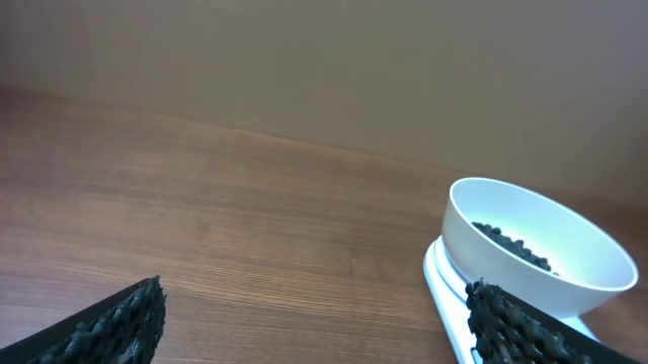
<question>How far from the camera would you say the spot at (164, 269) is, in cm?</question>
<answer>29.9</answer>
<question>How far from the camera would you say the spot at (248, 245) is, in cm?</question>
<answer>35.1</answer>
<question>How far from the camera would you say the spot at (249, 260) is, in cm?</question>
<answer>33.3</answer>
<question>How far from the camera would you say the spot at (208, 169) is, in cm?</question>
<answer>46.3</answer>
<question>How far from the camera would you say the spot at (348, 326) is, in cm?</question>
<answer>29.2</answer>
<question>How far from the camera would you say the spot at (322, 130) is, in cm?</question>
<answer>61.5</answer>
